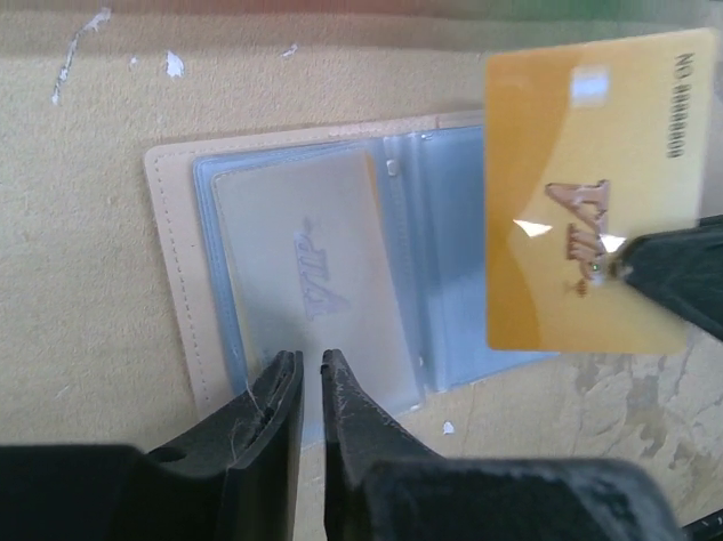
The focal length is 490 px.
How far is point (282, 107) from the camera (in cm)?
15.7
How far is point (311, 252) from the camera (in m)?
0.161
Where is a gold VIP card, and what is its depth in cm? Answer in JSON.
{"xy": [597, 107], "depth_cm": 12.5}
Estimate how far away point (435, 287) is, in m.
0.180
